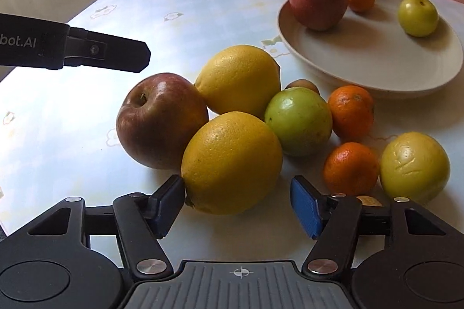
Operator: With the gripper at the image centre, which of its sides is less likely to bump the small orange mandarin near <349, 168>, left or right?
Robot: Left.
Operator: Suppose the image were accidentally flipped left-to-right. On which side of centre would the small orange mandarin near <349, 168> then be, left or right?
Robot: Left.
